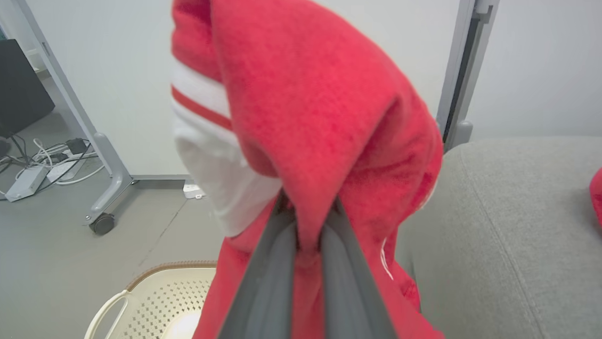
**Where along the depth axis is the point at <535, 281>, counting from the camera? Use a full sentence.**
The camera is separated from the point at <535, 281> by 8.3 inches.

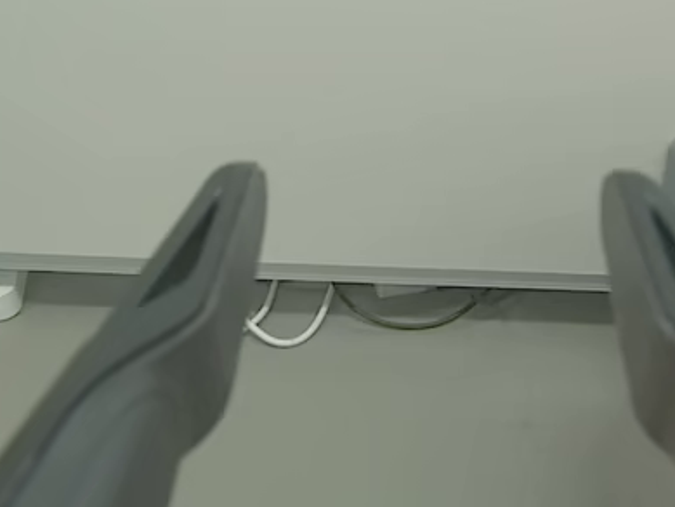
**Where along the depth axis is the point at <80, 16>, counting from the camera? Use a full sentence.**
The camera is separated from the point at <80, 16> by 28.4 inches.

